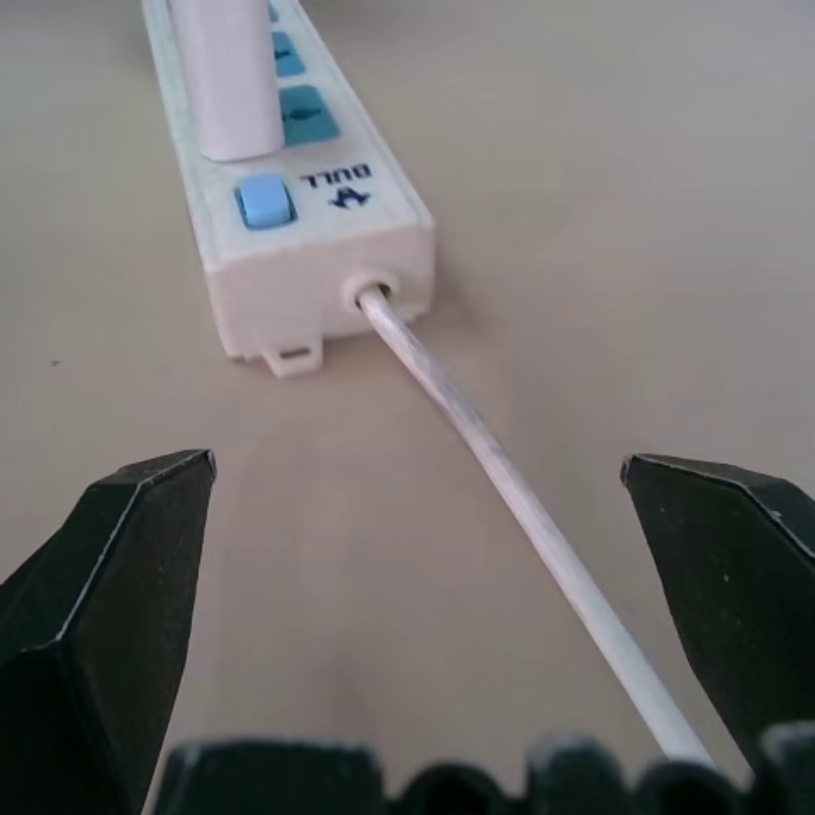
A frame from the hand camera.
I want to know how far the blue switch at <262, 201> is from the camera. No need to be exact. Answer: ~7 in
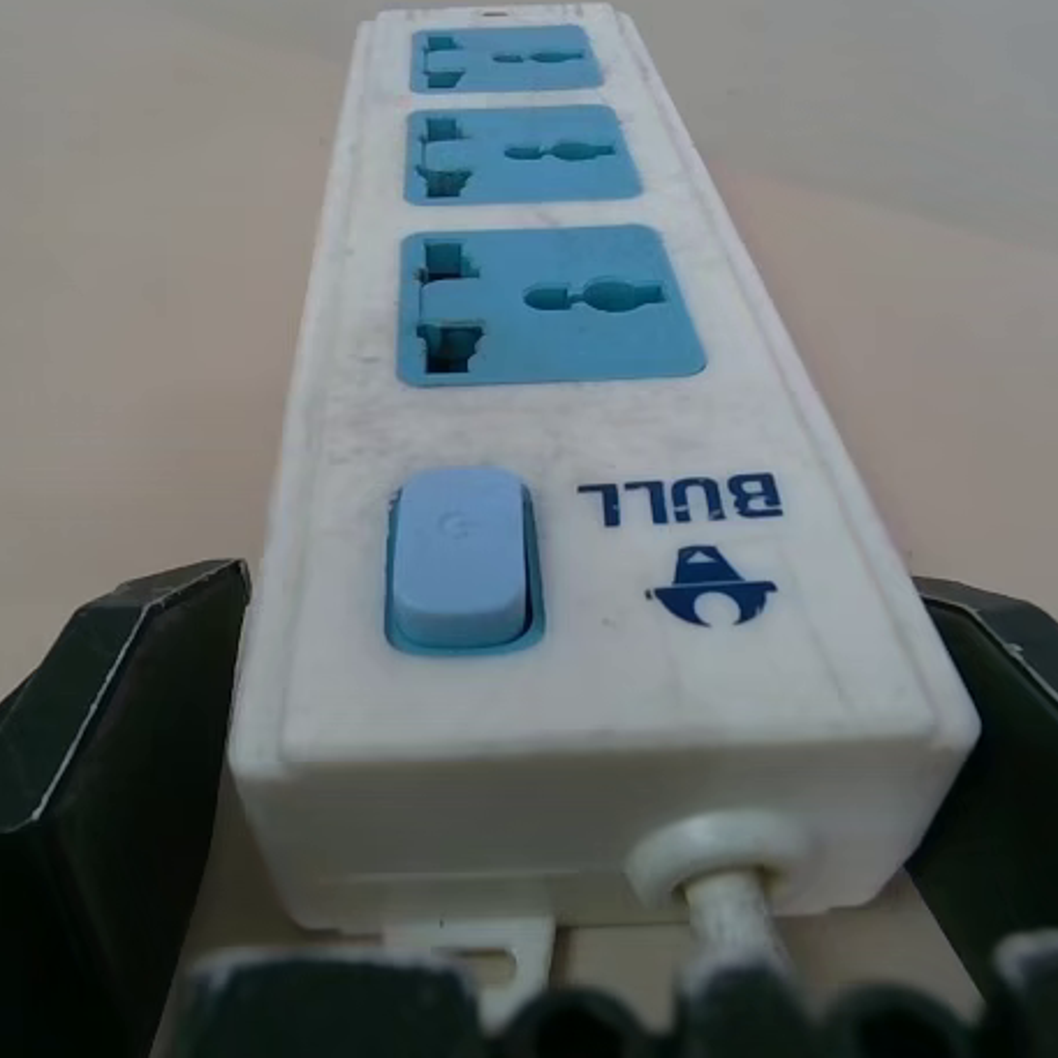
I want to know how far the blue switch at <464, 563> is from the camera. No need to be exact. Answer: ~3 in
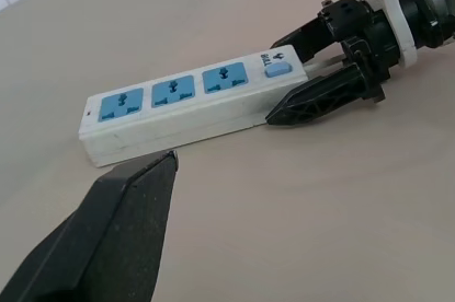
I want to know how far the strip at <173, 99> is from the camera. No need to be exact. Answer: ~13 in
